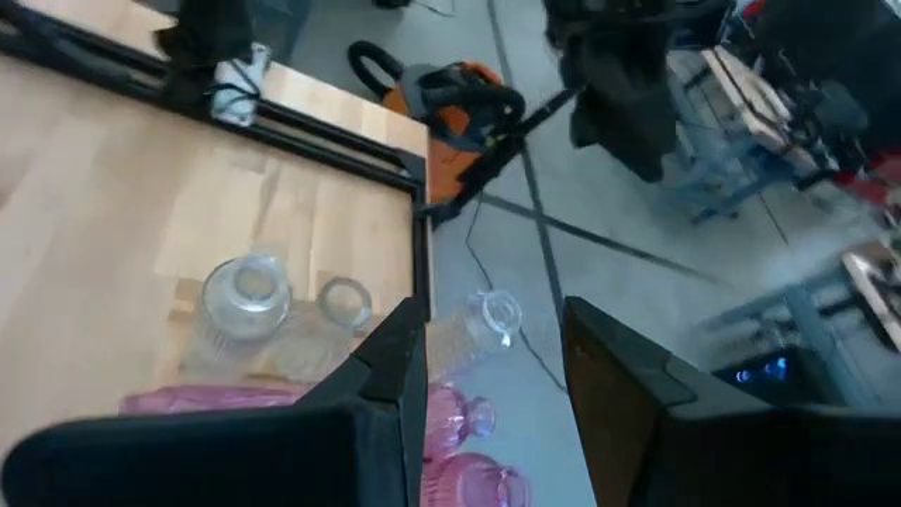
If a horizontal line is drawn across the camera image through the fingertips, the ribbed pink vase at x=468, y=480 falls below it.
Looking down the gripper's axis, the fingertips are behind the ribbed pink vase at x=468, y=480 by 5.3 in.
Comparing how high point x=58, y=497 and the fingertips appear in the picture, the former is lower.
